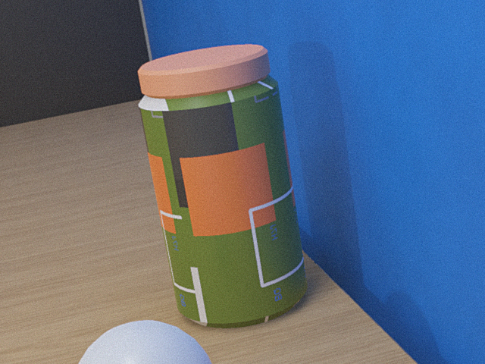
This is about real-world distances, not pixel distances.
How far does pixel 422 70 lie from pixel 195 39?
1.752 ft

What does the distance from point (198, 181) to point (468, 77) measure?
0.165 meters

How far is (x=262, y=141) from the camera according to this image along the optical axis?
466 mm

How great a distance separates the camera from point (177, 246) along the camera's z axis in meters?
0.485

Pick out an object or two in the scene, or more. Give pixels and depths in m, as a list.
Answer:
- jar [223,184]: 0.462 m

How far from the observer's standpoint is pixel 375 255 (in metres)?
0.504

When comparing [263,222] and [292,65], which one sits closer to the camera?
[263,222]

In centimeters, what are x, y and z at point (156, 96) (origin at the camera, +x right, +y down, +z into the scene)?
(-4.5, -4.5, 46.4)

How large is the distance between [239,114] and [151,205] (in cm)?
30.2

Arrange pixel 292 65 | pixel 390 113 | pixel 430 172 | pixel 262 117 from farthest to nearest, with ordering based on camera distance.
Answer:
pixel 292 65
pixel 262 117
pixel 390 113
pixel 430 172

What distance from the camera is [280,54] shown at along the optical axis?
1.984 ft

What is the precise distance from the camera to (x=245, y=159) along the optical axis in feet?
1.515

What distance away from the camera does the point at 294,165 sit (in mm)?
632

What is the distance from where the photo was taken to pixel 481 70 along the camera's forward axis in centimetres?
33.8

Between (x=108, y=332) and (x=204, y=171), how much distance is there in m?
0.120

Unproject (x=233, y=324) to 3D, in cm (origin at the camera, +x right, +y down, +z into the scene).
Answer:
(-0.5, 7.8, 48.6)

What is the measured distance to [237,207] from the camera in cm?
46.7

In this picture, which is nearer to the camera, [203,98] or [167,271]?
[203,98]
